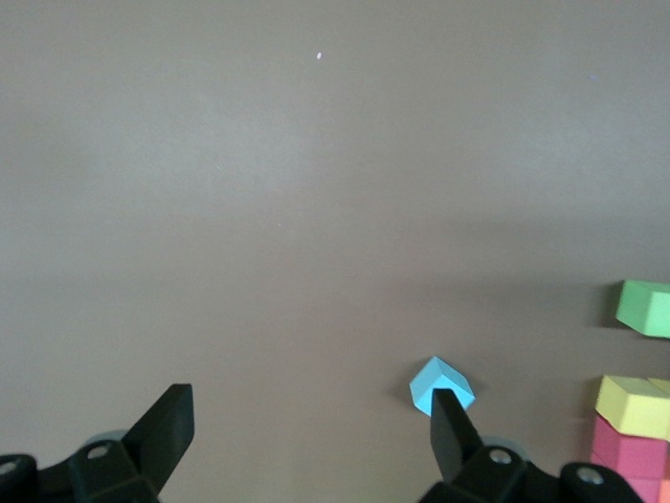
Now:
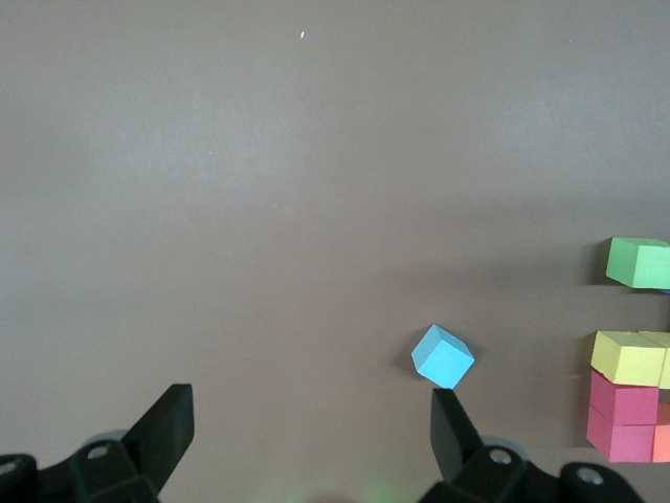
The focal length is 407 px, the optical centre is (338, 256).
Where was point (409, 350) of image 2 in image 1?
[408, 381]
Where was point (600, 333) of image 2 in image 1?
[607, 378]
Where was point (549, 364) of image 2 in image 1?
[551, 405]
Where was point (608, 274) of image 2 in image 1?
[619, 317]
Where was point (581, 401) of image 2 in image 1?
[583, 447]
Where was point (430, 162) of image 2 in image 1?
[441, 192]
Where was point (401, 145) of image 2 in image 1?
[412, 172]
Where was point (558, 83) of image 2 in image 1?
[577, 119]
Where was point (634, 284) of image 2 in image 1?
[646, 331]
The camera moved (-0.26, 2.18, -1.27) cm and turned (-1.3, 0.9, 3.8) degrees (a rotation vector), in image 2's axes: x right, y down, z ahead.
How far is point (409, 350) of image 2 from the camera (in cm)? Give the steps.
Match in image 1: (408, 381)
Lens distortion: small
Without the rotation = (408, 381) rotated by (1.3, -0.9, -3.8) degrees = (409, 366)
Shift in y = 366 - 350 = 16 px
Pixels from centre = 366 - 256 = 110 px
Depth = (focal length * move down - pixels from centre * move ahead) / shift = (407 * 2.18 - 110 * (-1.27)) / 16 = (887.26 - (-139.7)) / 16 = 1026.96 / 16 = 64.2 cm
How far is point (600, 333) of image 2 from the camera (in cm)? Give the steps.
Match in image 1: (607, 378)
Lens distortion: small
Without the rotation = (607, 378) rotated by (1.3, -0.9, -3.8) degrees = (603, 349)
Shift in y = 349 - 333 = 16 px
Pixels from centre = 349 - 256 = 93 px
Depth = (focal length * move down - pixels from centre * move ahead) / shift = (407 * 2.18 - 93 * (-1.27)) / 16 = (887.26 - (-118.11)) / 16 = 1005.37 / 16 = 62.8 cm
